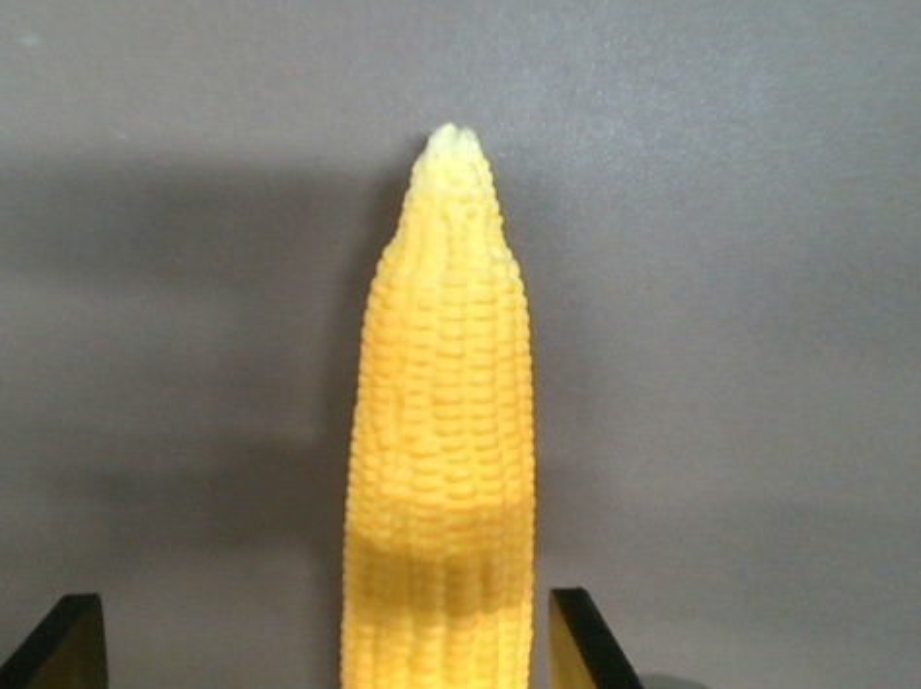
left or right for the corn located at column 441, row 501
Right
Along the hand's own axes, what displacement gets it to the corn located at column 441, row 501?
Right by 2.5 cm, up by 2.0 cm and forward by 0.8 cm
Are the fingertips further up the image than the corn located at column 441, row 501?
No
